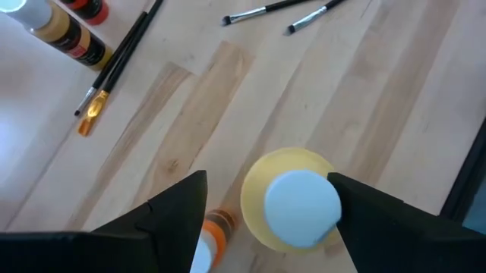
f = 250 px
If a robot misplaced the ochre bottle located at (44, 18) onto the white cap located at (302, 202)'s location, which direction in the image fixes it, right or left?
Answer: left
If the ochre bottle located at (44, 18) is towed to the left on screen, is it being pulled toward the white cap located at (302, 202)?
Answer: no
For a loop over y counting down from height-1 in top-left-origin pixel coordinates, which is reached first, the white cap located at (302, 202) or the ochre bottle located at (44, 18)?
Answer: the white cap
